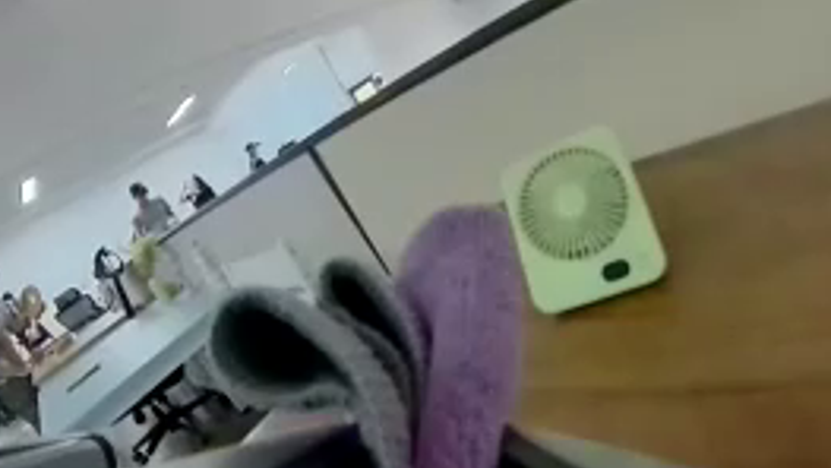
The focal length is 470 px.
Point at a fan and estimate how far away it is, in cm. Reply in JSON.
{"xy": [576, 207], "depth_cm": 45.1}
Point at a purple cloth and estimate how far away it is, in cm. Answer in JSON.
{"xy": [466, 279], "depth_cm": 10.9}
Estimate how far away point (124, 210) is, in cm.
423.7
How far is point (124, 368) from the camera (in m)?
1.25
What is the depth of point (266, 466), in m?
0.08
